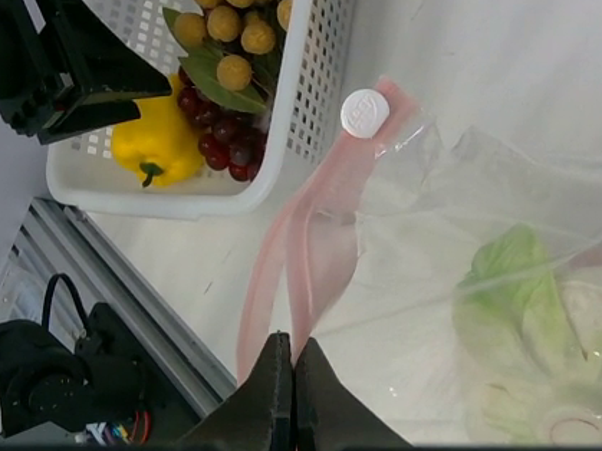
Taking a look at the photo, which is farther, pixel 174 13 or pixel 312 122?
pixel 174 13

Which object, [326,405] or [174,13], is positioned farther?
[174,13]

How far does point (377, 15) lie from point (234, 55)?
114 millimetres

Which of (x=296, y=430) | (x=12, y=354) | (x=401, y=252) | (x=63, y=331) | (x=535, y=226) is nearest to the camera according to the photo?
(x=296, y=430)

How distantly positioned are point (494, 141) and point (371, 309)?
13.6 cm

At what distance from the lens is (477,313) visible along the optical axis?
0.342 m

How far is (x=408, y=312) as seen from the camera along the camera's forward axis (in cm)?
37.4

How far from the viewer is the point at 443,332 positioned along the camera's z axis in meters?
0.358

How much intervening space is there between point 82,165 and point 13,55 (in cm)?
16.6

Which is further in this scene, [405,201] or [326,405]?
[405,201]

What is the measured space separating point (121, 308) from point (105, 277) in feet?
0.169

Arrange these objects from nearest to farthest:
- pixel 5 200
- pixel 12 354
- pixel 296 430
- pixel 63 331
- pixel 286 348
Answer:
pixel 296 430 < pixel 286 348 < pixel 12 354 < pixel 63 331 < pixel 5 200

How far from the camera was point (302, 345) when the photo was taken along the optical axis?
133 millimetres

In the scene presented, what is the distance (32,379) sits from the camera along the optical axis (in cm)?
40.9

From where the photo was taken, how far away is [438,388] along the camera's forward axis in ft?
1.158

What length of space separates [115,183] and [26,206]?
28.0 cm

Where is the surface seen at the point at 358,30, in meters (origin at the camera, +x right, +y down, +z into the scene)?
(0.044, -0.148, 0.444)

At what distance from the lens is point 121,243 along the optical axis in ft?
1.908

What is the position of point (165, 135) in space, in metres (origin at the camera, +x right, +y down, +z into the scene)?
(-0.110, -0.073, 0.467)

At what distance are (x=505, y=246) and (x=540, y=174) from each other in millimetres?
48

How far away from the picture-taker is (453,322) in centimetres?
35.3

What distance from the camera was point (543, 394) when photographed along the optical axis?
0.305 meters

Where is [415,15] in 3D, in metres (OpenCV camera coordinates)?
(0.082, -0.149, 0.414)
